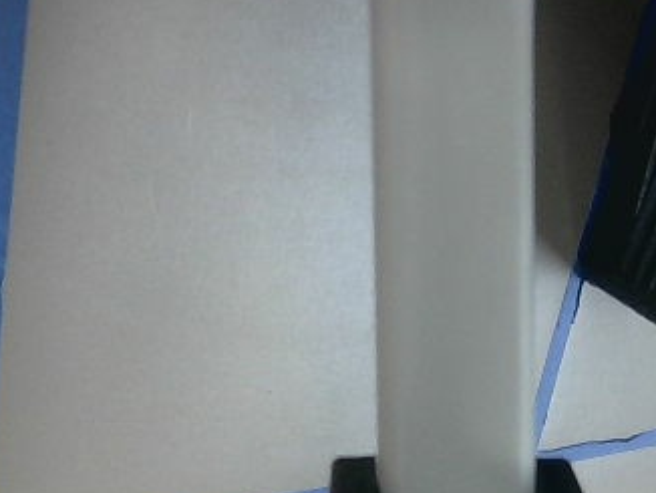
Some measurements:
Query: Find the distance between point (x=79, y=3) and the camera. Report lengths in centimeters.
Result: 24.3cm
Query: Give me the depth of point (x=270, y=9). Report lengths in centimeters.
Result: 27.0cm
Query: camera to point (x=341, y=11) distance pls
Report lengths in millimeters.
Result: 281mm
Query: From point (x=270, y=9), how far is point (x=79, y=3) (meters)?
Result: 0.054m
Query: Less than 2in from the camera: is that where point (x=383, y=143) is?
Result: no
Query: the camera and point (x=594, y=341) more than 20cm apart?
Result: yes
